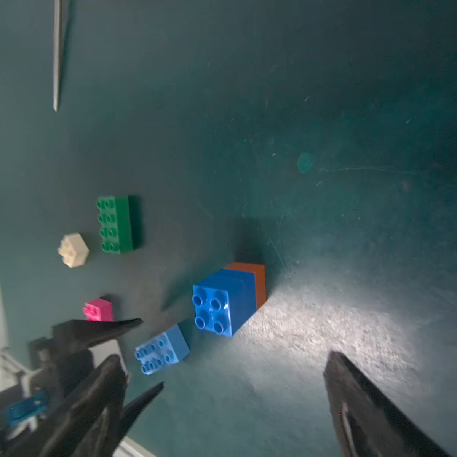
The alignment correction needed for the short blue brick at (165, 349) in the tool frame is 2.3 in left and 6.1 in down.
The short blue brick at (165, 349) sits 8.3 in from the gripper's fingertips.
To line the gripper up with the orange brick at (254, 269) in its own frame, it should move 1.2 in right and 1.6 in down.
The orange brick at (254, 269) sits 5.1 in from the gripper's fingertips.
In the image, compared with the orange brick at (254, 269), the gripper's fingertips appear lower.
